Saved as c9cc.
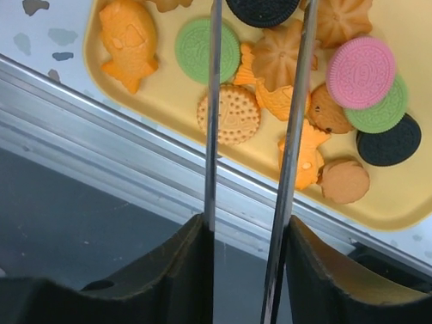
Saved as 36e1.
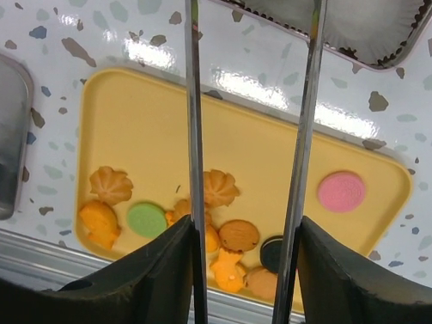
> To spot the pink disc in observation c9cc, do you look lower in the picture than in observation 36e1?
No
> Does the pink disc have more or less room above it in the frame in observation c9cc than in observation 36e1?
Less
